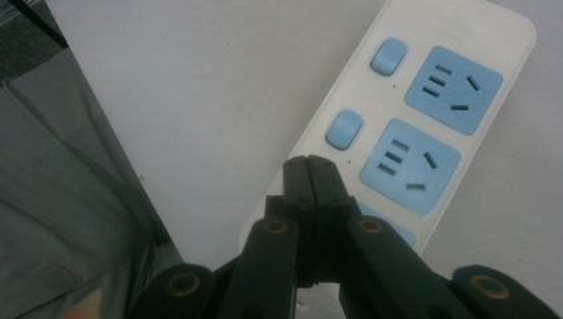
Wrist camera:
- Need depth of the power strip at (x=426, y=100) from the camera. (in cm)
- About 13.1 cm.
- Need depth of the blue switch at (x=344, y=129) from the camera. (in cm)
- About 13.0 cm.
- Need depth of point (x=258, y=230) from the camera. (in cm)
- About 6.9 cm.
